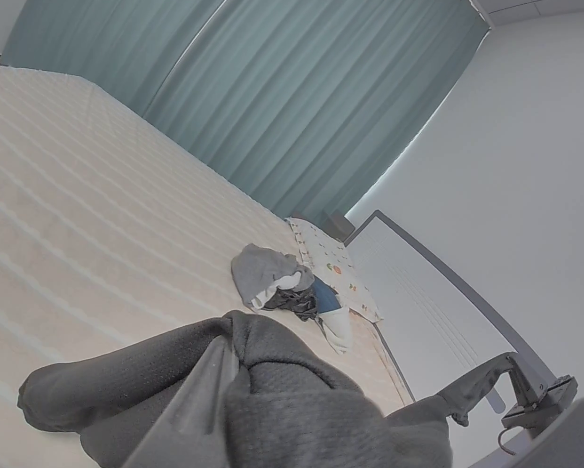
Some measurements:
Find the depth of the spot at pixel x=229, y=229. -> 34.8 inches
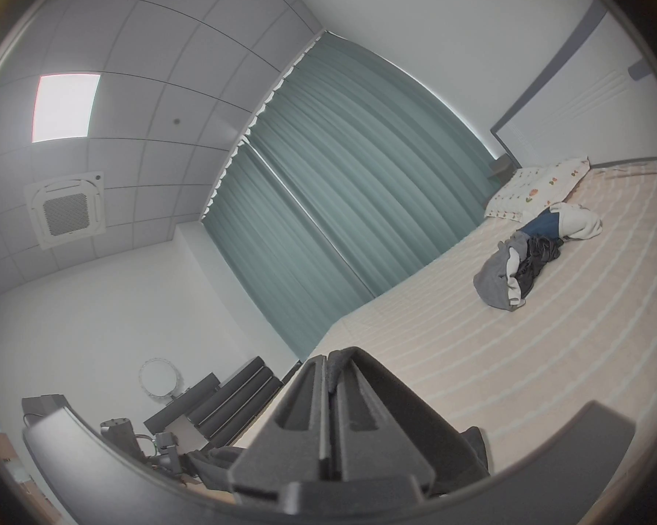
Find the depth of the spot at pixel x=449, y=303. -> 27.5 inches
